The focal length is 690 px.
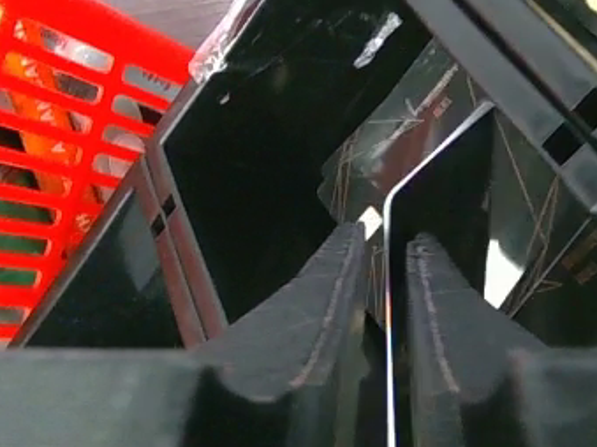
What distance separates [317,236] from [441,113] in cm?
7.1

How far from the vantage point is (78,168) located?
0.317 m

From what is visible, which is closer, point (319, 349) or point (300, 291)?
point (319, 349)

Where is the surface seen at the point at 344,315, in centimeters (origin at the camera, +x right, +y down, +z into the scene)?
(0.7, 1.3, 9.9)

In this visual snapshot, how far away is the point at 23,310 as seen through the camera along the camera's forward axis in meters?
0.323

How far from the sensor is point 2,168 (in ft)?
0.981

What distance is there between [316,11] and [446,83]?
54mm

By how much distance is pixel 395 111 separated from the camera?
260mm

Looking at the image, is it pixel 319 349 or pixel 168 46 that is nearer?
pixel 319 349

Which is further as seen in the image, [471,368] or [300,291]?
[300,291]

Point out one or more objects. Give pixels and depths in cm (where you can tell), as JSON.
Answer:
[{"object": "black tray", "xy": [538, 34], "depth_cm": 13.8}, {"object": "dark card", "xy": [449, 190]}]

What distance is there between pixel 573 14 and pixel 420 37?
58 millimetres

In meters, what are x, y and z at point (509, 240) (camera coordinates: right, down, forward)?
(0.066, 0.005, 0.210)

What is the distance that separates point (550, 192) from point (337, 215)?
9.5 cm

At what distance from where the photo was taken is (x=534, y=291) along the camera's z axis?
20.3cm

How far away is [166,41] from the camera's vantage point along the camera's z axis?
330 mm

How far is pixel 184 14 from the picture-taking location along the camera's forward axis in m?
0.413

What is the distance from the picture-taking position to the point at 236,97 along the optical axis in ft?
0.800
